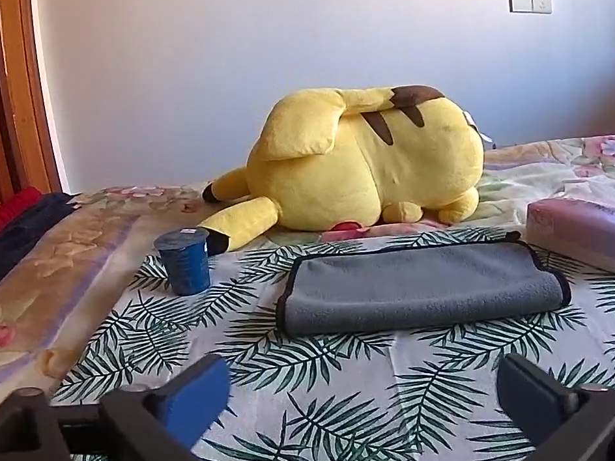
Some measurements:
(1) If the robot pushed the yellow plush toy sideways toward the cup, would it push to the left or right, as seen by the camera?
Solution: left
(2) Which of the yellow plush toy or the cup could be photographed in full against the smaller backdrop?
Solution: the cup
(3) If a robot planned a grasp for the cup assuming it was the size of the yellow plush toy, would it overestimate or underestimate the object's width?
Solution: overestimate
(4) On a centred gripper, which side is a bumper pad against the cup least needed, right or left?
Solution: right
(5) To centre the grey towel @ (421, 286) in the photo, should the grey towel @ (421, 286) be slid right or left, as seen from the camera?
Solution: left
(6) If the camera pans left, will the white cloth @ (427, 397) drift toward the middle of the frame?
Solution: no
